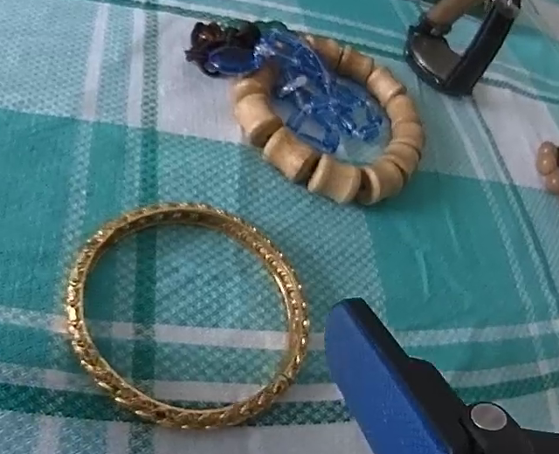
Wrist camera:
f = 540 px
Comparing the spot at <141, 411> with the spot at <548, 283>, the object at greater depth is the spot at <548, 283>.
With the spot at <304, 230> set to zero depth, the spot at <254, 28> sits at 0.03 m.
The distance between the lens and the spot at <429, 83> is 0.26 m.
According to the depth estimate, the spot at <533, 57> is 0.36 m from the camera.
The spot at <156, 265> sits 0.15 m from the camera.
